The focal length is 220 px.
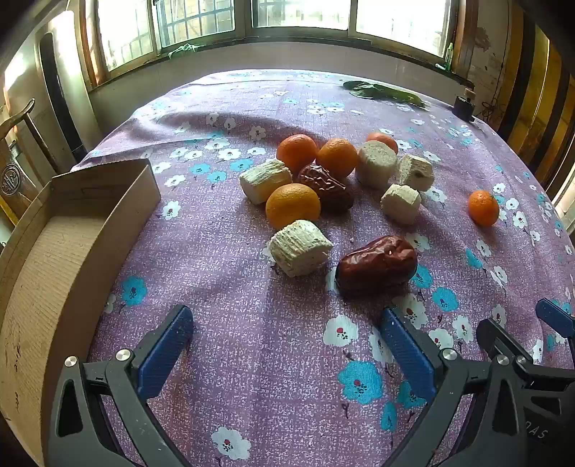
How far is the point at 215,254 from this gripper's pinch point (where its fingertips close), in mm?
53

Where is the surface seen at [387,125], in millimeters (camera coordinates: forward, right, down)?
(265, 147, -170)

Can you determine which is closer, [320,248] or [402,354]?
[402,354]

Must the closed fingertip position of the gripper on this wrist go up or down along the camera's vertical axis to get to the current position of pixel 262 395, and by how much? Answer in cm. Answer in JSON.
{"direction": "down", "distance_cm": 3.9}

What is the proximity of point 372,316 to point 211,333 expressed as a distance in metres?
0.088

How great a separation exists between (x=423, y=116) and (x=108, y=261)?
50.6 cm

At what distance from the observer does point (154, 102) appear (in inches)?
13.23

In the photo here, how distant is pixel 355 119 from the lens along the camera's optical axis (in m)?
0.268

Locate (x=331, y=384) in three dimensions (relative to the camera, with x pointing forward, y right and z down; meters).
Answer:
(0.090, 0.022, 0.069)

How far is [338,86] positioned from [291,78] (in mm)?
119

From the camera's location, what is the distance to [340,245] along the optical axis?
138 millimetres

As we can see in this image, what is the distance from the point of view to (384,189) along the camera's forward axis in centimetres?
17.4

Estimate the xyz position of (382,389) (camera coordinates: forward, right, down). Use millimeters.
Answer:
(86, 48, 74)

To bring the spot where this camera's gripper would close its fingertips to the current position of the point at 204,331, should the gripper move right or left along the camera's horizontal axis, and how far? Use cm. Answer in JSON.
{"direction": "left", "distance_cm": 4.4}

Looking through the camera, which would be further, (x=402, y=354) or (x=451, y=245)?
(x=451, y=245)

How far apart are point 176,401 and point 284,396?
57mm

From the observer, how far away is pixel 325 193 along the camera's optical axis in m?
0.144

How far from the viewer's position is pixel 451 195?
176mm

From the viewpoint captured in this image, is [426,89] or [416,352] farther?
[426,89]

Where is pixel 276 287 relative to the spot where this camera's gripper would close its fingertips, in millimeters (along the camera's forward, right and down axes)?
(-8, -6, -9)

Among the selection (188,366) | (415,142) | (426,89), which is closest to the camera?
(188,366)

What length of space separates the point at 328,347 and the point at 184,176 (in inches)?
7.41

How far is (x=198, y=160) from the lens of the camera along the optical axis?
20.5cm

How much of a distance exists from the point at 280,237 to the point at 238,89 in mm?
425

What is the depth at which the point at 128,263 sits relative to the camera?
0.129 m

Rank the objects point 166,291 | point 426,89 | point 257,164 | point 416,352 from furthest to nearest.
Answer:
1. point 426,89
2. point 257,164
3. point 166,291
4. point 416,352

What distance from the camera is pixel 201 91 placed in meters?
0.396
